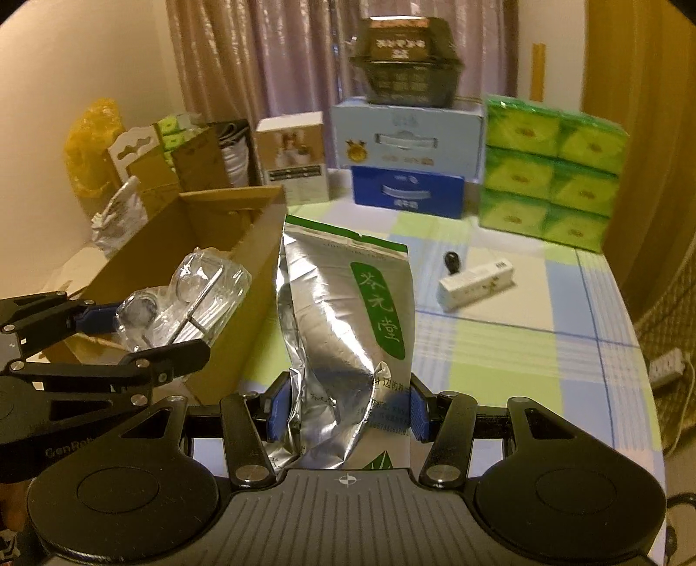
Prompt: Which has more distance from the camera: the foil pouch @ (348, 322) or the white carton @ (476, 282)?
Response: the white carton

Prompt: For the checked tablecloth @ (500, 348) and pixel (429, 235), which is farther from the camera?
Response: pixel (429, 235)

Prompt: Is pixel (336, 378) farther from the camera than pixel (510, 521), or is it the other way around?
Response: pixel (336, 378)

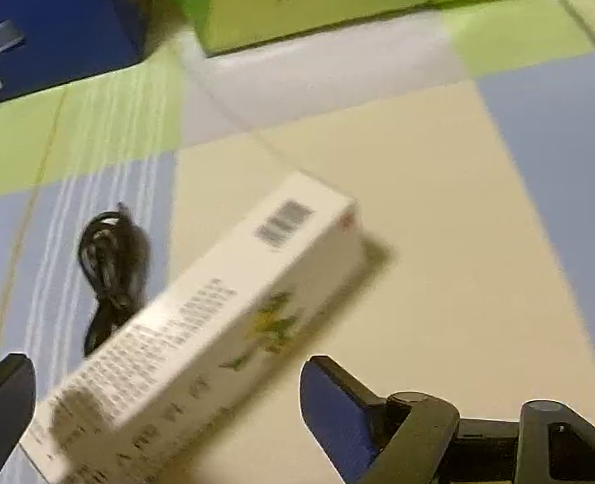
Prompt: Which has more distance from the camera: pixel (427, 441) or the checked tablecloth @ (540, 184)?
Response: the checked tablecloth @ (540, 184)

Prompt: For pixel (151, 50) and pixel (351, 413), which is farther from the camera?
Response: pixel (151, 50)

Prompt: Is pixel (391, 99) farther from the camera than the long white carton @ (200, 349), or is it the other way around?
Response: pixel (391, 99)

